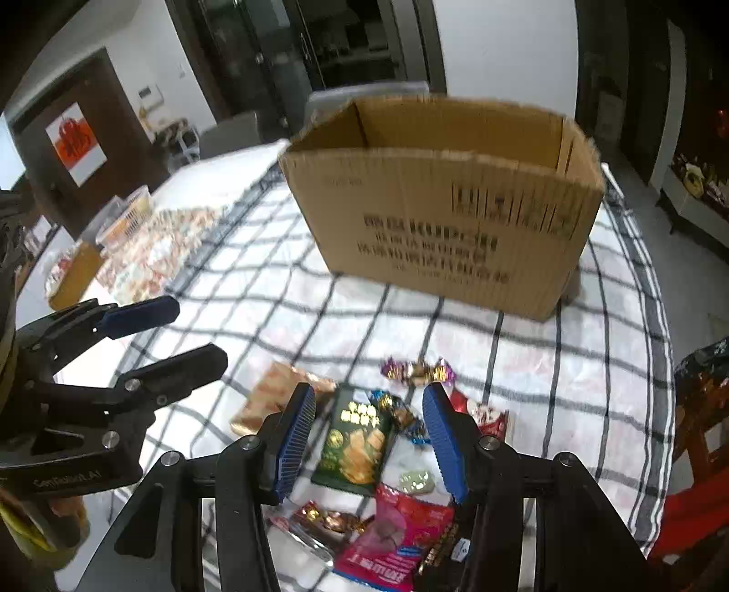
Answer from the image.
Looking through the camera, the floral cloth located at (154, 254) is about 19.1 inches away.
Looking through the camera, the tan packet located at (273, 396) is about 8.2 inches away.
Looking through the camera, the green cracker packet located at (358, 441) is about 7.7 inches away.
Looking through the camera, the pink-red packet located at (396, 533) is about 5.7 inches away.
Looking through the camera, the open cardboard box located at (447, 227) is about 7.3 inches away.
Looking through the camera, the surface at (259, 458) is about 2.8 inches away.
